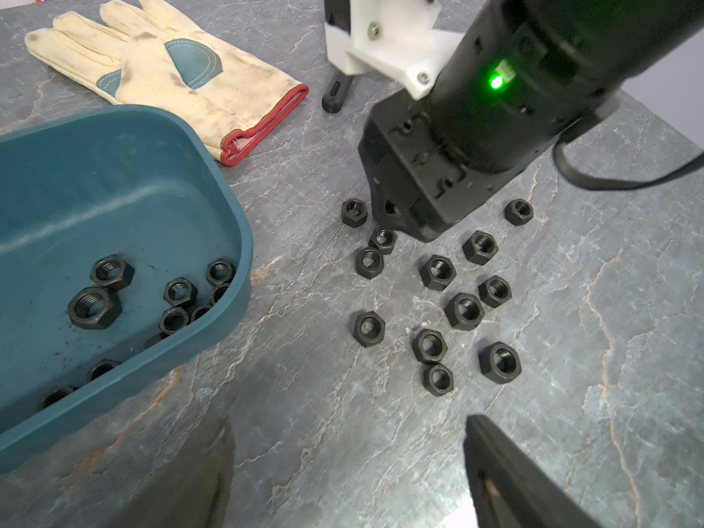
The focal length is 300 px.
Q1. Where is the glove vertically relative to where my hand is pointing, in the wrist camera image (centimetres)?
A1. 12 centimeters up

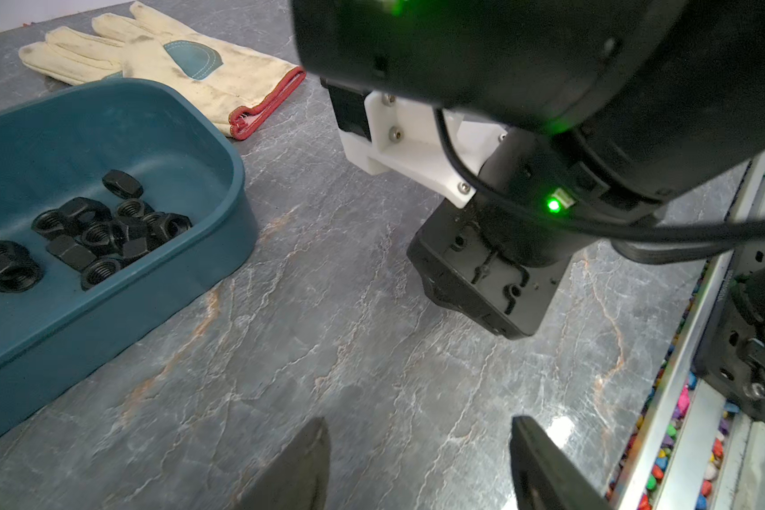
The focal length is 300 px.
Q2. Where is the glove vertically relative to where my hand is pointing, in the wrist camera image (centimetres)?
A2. 10 centimeters up

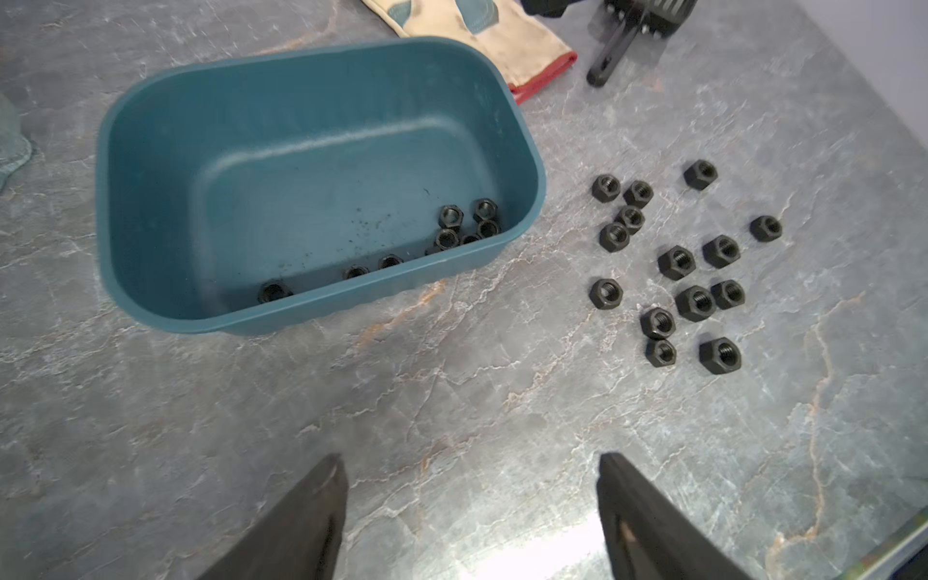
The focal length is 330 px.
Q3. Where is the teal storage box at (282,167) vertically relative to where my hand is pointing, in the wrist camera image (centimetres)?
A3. 5 centimeters up

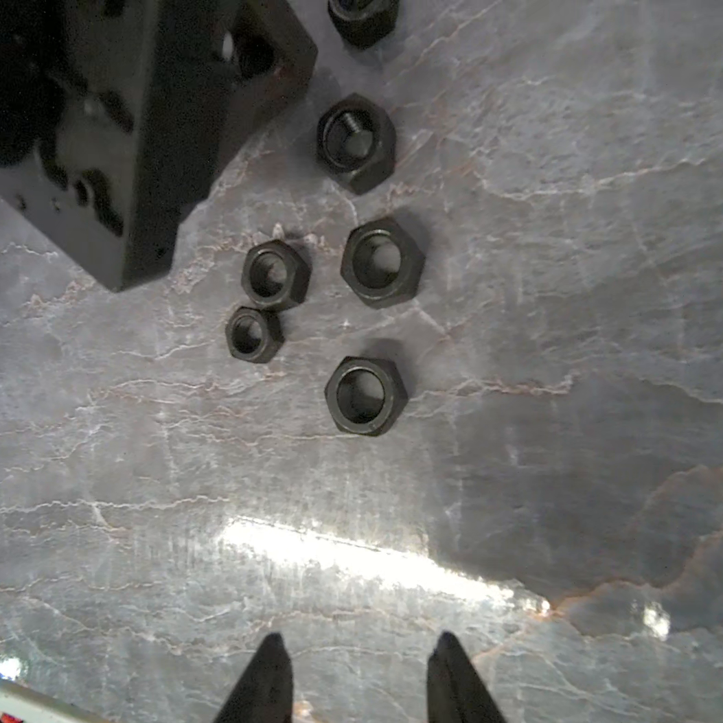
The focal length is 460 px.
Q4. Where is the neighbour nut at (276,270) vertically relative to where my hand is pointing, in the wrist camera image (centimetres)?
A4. 5 centimeters up

